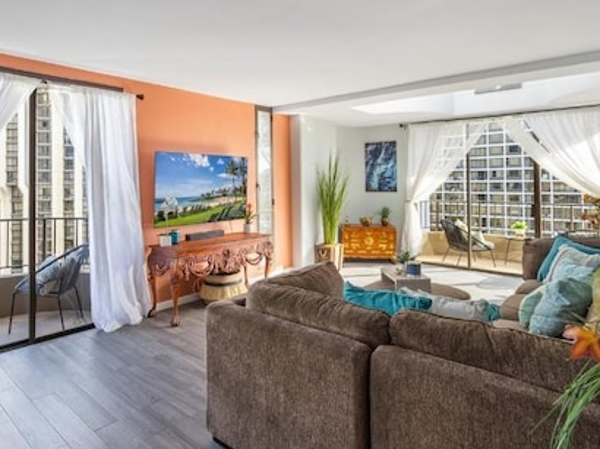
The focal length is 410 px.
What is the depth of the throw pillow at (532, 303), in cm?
253.5
